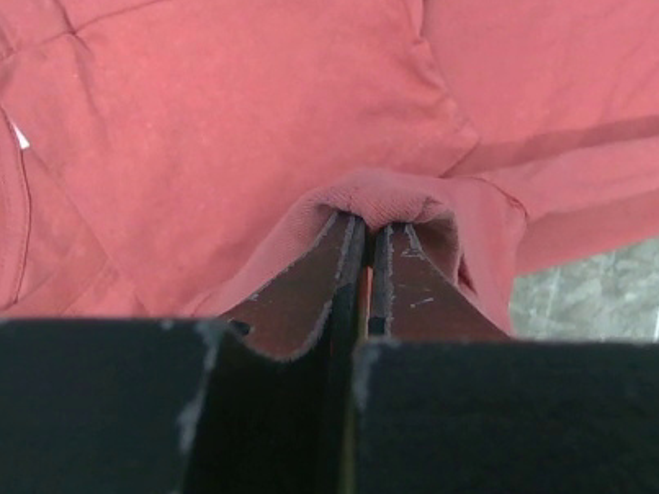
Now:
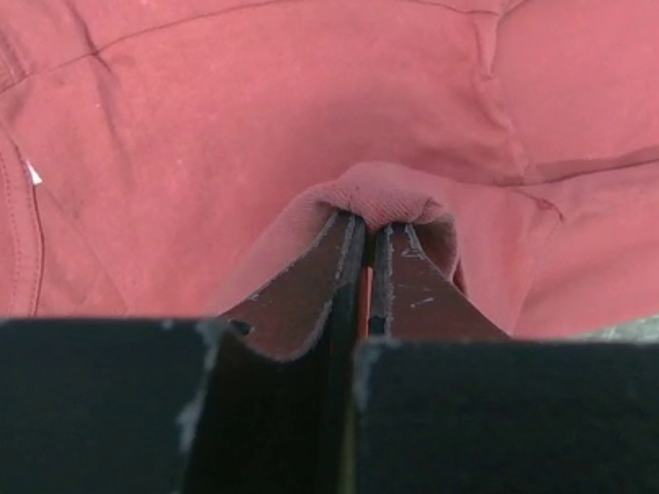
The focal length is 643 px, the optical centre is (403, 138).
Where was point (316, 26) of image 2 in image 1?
[265, 5]
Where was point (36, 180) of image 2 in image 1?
[24, 145]
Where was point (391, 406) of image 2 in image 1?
on the gripper
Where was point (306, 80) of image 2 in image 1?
[259, 52]
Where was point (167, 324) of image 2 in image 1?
on the gripper
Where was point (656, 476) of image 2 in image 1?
on the gripper
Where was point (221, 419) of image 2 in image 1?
on the gripper
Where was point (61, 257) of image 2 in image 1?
[46, 213]
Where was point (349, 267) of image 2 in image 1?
on the gripper
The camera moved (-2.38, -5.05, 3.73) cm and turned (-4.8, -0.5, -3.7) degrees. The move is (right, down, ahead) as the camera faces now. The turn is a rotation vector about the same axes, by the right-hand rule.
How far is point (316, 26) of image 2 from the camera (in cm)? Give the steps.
Match in image 1: (265, 5)
Lens distortion: small
Without the rotation = (265, 5) rotated by (4.8, 0.5, 3.7) degrees = (279, -61)
Disparity in y = -61 − 26 = -87 px
Pixels from centre = -61 − 138 = -199 px
Depth = (focal length × move down − pixels from centre × move ahead) ÷ disparity = (643 × (-5.05) − (-199) × 3.73) ÷ (-87) = (-3247.15 − (-742.27)) ÷ (-87) = -2504.88 ÷ (-87) = 28.8 cm
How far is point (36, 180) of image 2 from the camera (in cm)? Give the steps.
Match in image 1: (24, 145)
Lens distortion: small
Without the rotation = (24, 145) rotated by (4.8, 0.5, 3.7) degrees = (32, 67)
Disparity in y = 67 − 180 = -113 px
Pixels from centre = 67 − 138 = -71 px
Depth = (focal length × move down − pixels from centre × move ahead) ÷ disparity = (643 × (-5.05) − (-71) × 3.73) ÷ (-113) = (-3247.15 − (-264.83)) ÷ (-113) = -2982.32 ÷ (-113) = 26.4 cm
